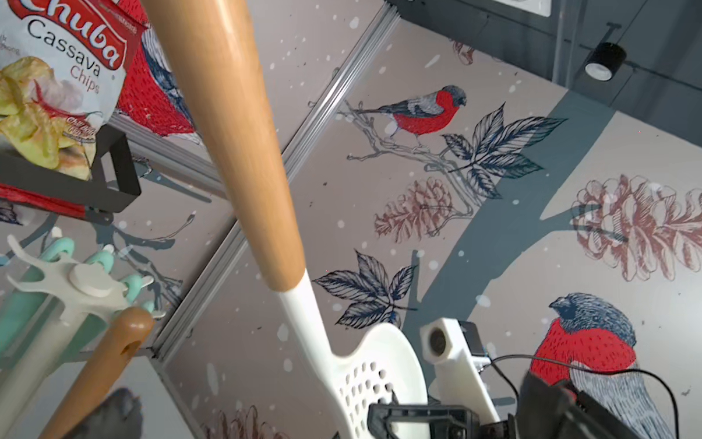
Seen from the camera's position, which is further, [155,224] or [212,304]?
[212,304]

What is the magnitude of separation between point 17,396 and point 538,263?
706 millimetres

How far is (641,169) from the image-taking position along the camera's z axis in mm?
675

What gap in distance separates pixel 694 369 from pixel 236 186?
75.9 centimetres

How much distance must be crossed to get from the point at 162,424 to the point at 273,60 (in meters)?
0.692

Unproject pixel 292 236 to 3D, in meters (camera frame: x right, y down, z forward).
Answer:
(-0.018, 0.004, 0.121)

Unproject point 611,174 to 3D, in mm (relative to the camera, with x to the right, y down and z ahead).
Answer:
(442, -76, 690)

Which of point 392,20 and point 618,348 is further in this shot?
point 392,20

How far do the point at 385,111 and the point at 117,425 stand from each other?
0.839 metres

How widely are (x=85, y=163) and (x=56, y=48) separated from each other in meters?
0.124

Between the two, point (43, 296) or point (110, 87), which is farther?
point (110, 87)

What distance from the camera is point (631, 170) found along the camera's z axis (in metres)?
0.681

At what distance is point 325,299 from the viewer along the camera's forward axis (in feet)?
2.766

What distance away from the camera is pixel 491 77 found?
0.796 metres

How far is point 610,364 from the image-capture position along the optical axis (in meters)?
0.650

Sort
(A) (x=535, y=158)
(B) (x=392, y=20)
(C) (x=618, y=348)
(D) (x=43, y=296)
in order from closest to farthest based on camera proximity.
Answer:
(D) (x=43, y=296)
(C) (x=618, y=348)
(A) (x=535, y=158)
(B) (x=392, y=20)

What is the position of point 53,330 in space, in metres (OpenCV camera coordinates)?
(-0.176, 0.060, 0.230)

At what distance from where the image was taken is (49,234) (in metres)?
0.632

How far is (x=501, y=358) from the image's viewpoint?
70.6cm

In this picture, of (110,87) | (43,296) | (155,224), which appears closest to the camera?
(43,296)

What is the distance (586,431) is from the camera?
82 millimetres

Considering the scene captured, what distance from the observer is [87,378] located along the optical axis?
0.226 meters

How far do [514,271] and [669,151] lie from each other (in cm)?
30.6
